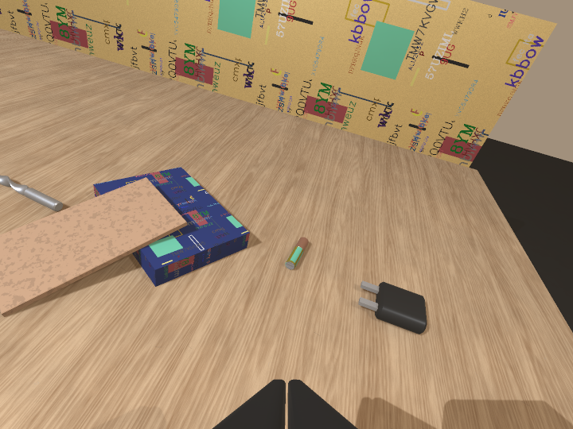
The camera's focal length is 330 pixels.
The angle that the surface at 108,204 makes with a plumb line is 78°.
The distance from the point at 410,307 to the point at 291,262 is 115 millimeters.
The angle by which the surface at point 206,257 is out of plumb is 0°.
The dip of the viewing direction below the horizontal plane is 35°.
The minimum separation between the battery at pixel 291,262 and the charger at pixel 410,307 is 64 millimeters.
